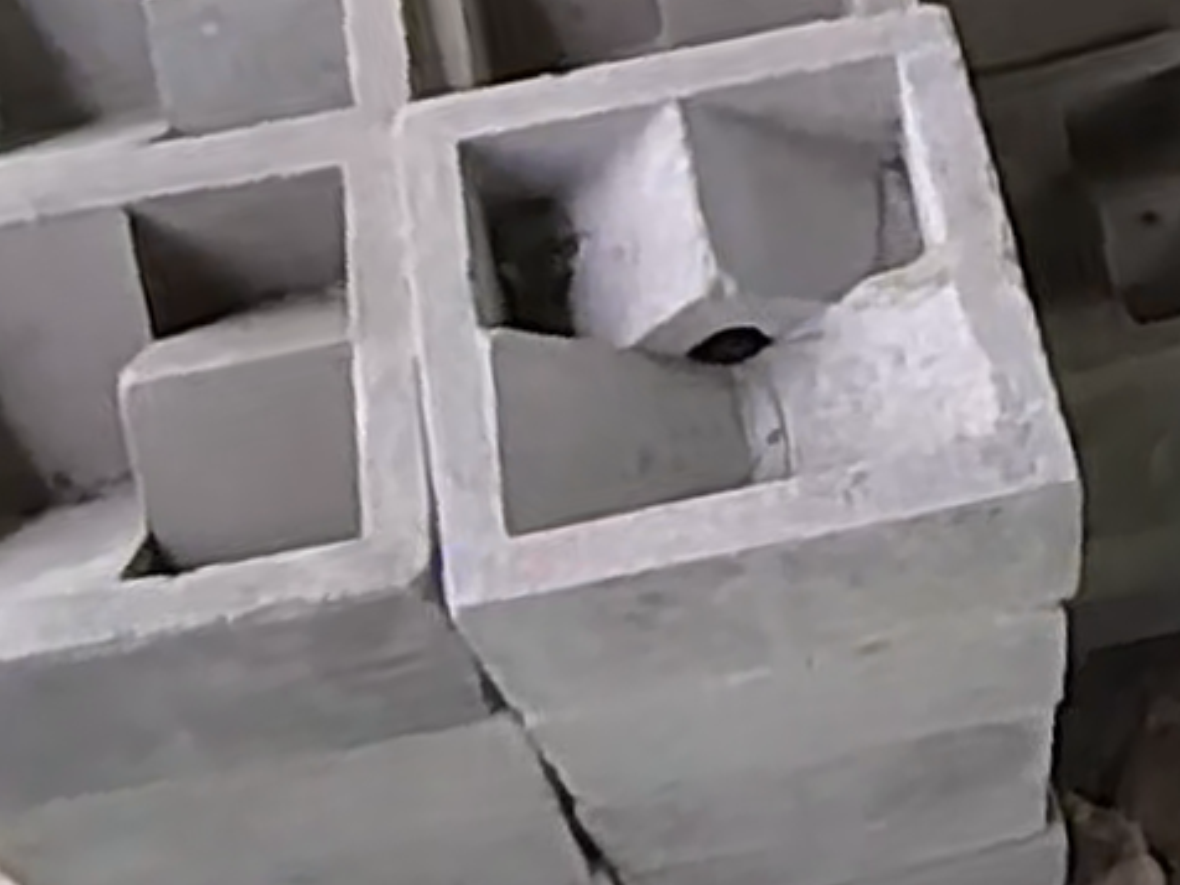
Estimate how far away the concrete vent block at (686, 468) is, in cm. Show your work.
Edge pixels: (700, 50), (781, 667)
Physical span ≈ 21.8 cm
Apparent span = sqrt((781 - 700)^2 + (667 - 50)^2) = 622 px
Focal length ≈ 1950 px
Distance = focal length * physical span / apparent span = 1950 * 21.8 / 622 = 68.3 cm
